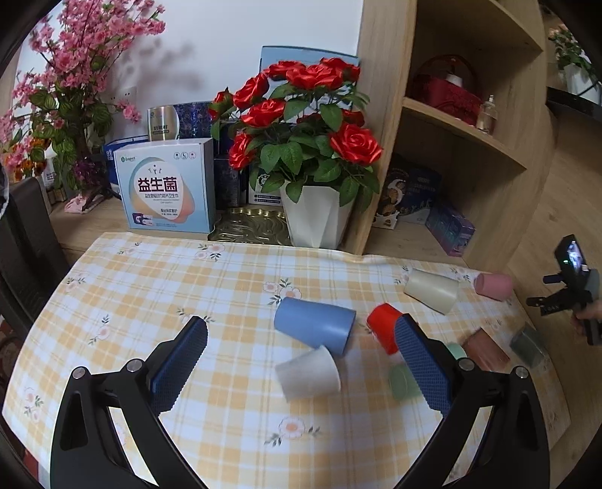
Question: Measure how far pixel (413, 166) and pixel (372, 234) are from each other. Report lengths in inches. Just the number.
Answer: 10.6

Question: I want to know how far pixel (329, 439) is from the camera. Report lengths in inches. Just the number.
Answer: 8.1

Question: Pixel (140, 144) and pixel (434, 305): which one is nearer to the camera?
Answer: pixel (434, 305)

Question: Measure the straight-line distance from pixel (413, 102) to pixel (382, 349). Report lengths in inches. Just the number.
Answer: 16.1

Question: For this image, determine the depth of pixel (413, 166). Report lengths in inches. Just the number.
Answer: 25.3

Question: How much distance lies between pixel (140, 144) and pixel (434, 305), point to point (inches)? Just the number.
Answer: 30.2

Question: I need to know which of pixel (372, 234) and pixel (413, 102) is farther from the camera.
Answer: pixel (372, 234)

